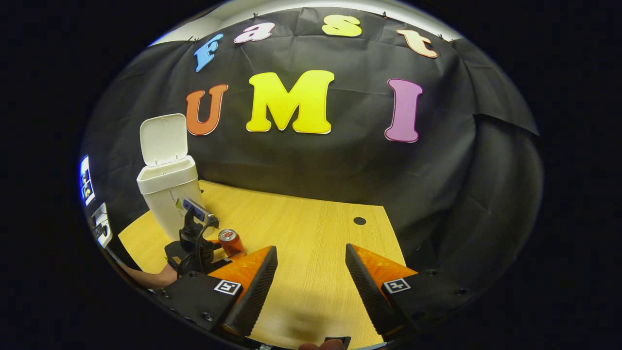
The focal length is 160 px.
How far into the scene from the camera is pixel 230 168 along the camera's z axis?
2.339 feet

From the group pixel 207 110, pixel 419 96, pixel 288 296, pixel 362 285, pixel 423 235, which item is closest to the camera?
pixel 362 285

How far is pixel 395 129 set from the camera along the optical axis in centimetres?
52.5

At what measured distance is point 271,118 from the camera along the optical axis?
1.902ft

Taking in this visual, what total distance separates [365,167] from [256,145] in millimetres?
481

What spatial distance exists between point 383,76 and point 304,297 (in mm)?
880

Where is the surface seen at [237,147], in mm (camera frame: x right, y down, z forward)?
(-347, -173, 653)

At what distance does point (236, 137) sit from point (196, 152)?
31.3cm

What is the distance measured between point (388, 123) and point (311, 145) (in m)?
0.328

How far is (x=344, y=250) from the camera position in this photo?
46.1 centimetres

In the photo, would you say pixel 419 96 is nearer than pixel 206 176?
Yes

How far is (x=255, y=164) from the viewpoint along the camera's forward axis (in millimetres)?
684

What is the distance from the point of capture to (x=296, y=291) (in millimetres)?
299

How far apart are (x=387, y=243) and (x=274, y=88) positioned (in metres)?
0.816

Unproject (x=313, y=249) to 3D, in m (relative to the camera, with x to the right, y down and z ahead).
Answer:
(0.004, 0.256, 0.458)

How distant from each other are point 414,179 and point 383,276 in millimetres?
677

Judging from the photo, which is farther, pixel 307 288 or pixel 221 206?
pixel 221 206

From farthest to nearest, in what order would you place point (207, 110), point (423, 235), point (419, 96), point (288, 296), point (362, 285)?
point (423, 235)
point (207, 110)
point (419, 96)
point (288, 296)
point (362, 285)

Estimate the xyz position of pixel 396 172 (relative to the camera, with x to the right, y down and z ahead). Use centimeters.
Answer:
(37.2, -3.5, 60.9)

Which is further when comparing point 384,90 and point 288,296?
point 384,90

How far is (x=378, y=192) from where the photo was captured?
668 mm

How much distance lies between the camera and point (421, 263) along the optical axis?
663 mm

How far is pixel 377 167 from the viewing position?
61.5 centimetres
